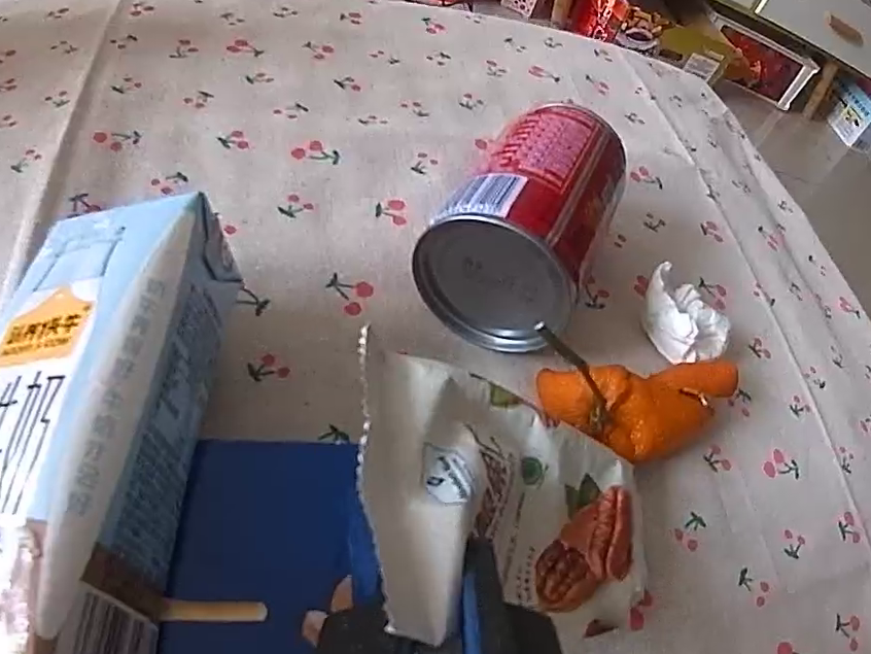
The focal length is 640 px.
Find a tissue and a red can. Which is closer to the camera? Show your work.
Tissue: pixel (682, 327), depth ~ 20.5 cm
Red can: pixel (499, 262), depth ~ 17.6 cm
Compare the depths: 17.6 < 20.5
Closer: red can
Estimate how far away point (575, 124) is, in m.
0.201
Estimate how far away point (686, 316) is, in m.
0.206
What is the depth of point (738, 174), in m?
0.323
